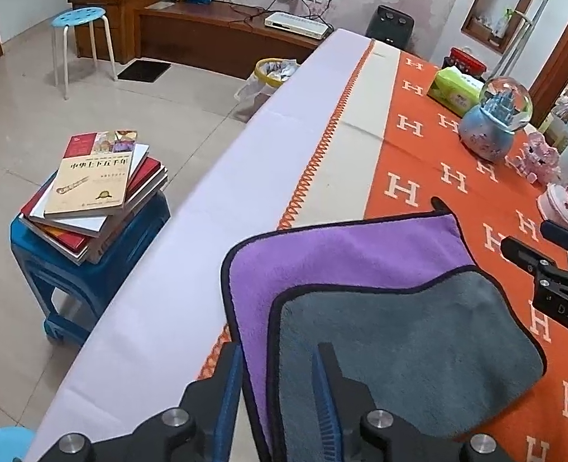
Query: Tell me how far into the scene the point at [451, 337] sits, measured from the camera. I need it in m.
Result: Roughly 0.264 m from the viewpoint.
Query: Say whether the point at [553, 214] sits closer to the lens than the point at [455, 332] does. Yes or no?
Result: no
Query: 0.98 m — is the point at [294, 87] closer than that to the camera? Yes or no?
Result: yes
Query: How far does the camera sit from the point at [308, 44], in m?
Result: About 1.664 m from the camera.
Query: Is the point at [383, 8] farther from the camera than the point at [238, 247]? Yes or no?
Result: yes
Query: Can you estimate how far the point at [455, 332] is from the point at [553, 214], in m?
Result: Around 0.382 m.
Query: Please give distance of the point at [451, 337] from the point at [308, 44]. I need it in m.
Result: Around 1.779 m.
